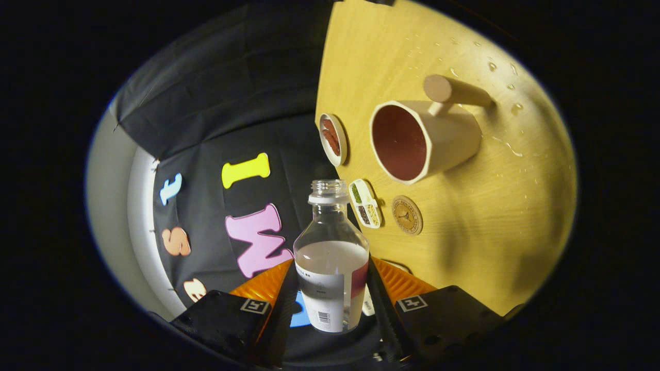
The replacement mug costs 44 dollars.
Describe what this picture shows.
A gripper holds a clear bottle near a table with a mug and a round coaster, while colorful letters lie on black fabric to the left.
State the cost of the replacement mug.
The replacement mug costs 44 dollars.
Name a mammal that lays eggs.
The platypus is a mammal that lays eggs.
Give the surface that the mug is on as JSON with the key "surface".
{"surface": "light wooden table"}
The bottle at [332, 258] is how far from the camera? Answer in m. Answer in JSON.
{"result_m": 0.107}
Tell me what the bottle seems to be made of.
Clear plastic
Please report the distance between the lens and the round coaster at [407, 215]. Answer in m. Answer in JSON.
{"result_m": 0.316}
